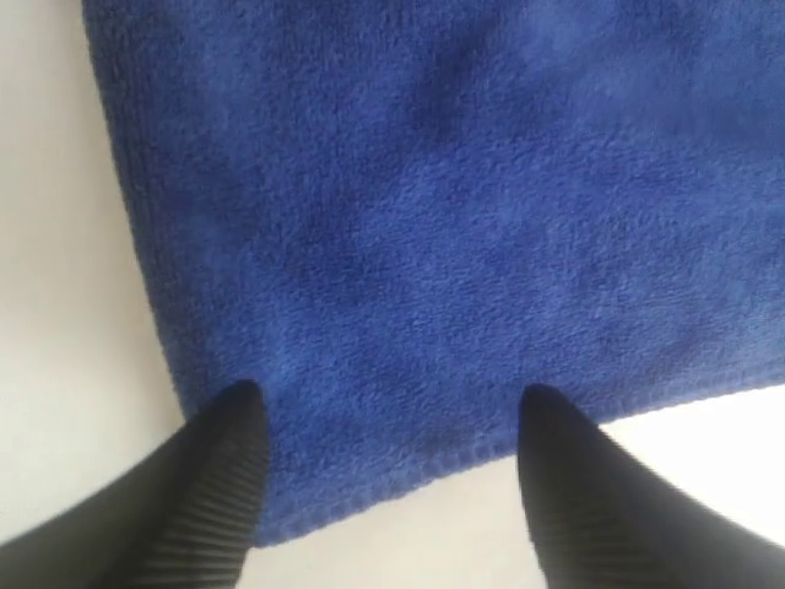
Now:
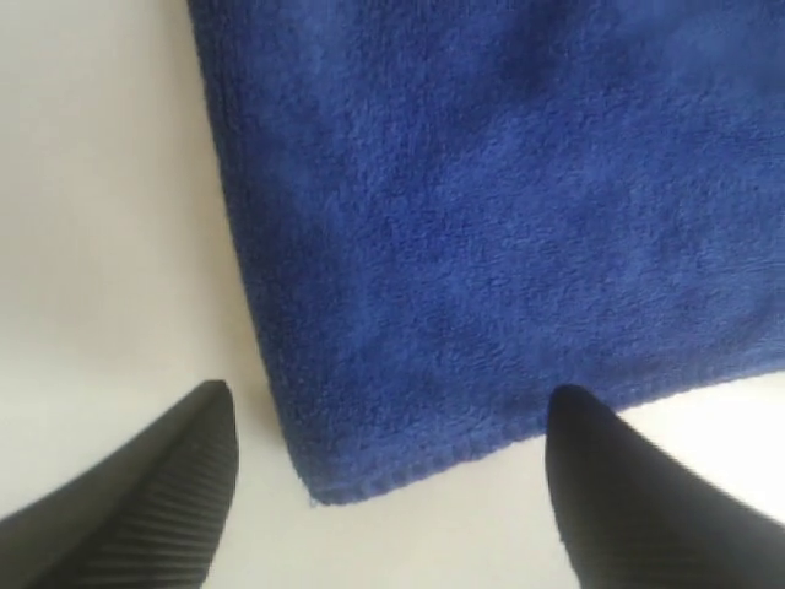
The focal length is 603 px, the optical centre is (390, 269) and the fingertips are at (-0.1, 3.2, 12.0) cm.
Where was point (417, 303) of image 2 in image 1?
[338, 346]
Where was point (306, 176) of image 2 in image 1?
[216, 230]
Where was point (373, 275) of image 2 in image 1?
[291, 321]
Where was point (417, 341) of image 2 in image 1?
[337, 384]
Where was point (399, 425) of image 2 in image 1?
[314, 469]
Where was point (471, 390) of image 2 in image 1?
[392, 430]
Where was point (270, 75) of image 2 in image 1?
[175, 136]
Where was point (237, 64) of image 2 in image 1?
[140, 127]
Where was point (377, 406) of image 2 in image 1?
[292, 452]
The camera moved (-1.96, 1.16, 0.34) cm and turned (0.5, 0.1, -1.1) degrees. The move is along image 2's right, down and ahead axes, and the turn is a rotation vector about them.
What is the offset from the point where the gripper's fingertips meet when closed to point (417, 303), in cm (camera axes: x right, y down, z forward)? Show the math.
In image 1: (338, 346)
Lens distortion: small
Without the rotation = (338, 346) rotated by (-0.5, -0.1, 1.1) degrees = (335, 350)
Parallax in x = 335 − 417 = -82 px
Pixels from centre = 335 − 390 = -55 px
Depth = (focal length × move right − pixels from centre × move ahead) ÷ parallax = (603 × (-1.96) − (-55) × 0.34) ÷ (-82) = (-1181.88 − (-18.7)) ÷ (-82) = -1163.18 ÷ (-82) = 14.2 cm
Right of the camera = (x − centre x) × depth ÷ focal length = (417 − 390) × 14.2 ÷ 603 = 0.6 cm
Down from the camera = (y − centre y) × depth ÷ focal length = (303 − 269) × 14.2 ÷ 603 = 0.8 cm
Offset = (right, down, depth) − fingertips = (0.6, 0.8, 14.2) − (-0.1, 3.2, 12.0) = (0.7, -2.4, 2.2) cm
Would the fingertips close on that exact spot? no
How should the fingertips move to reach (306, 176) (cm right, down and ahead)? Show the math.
In image 1: (216, 230)
Lens distortion: small
Without the rotation = (216, 230) rotated by (-0.5, -0.1, 1.1) degrees = (216, 232)
Parallax in x = 216 − 306 = -90 px
Pixels from centre = 216 − 390 = -174 px
Depth = (focal length × move right − pixels from centre × move ahead) ÷ parallax = (603 × (-1.96) − (-174) × 0.34) ÷ (-90) = (-1181.88 − (-59.16)) ÷ (-90) = -1122.72 ÷ (-90) = 12.5 cm
Right of the camera = (x − centre x) × depth ÷ focal length = (306 − 390) × 12.5 ÷ 603 = -1.7 cm
Down from the camera = (y − centre y) × depth ÷ focal length = (176 − 269) × 12.5 ÷ 603 = -1.9 cm
Offset = (right, down, depth) − fingertips = (-1.7, -1.9, 12.5) − (-0.1, 3.2, 12.0) = (-1.6, -5.1, 0.5) cm
Would the fingertips close on that exact spot? no
